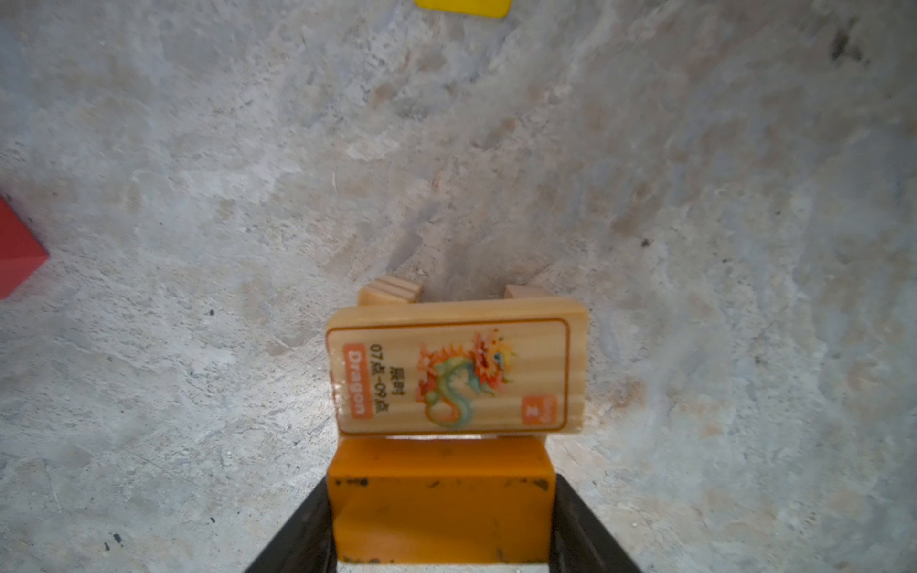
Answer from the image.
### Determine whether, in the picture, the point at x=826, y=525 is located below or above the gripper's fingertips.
Below.

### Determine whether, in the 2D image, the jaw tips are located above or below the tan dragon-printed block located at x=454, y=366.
Below.

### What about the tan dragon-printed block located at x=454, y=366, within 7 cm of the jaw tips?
Yes.

